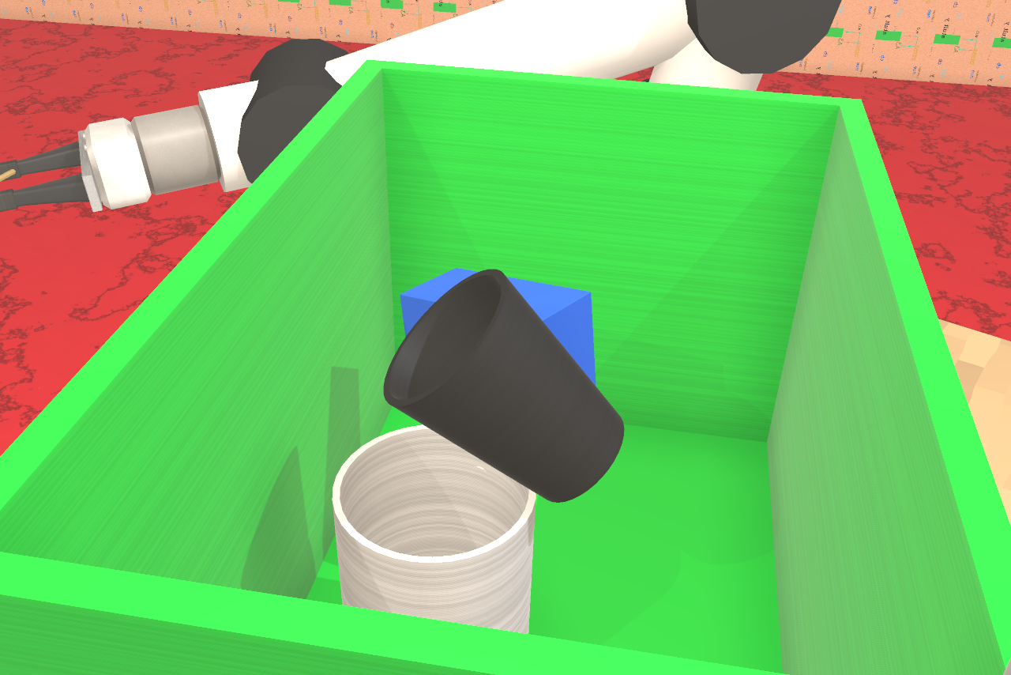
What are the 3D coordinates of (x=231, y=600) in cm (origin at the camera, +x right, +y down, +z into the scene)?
(-6.2, 5.9, 22.5)

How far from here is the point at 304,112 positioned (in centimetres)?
66.5

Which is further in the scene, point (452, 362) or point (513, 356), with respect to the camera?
point (452, 362)

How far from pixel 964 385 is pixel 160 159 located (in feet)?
1.851

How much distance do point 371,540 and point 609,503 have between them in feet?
0.540

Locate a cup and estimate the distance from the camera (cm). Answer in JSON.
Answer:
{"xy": [505, 390], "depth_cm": 35.5}

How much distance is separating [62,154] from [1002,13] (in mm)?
3624

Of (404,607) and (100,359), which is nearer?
(100,359)

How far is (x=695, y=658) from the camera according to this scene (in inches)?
18.90

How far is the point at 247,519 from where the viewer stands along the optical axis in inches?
16.24

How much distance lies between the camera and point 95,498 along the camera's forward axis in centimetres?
29.1

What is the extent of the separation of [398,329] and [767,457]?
23.9 centimetres

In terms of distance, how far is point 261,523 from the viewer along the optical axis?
0.430 m

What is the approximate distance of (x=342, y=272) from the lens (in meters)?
0.502

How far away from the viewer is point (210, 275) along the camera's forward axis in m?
0.350

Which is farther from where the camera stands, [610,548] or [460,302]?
[610,548]

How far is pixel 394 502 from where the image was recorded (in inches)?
18.03

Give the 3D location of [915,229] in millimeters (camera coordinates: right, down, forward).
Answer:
(1094, -288, 2664)
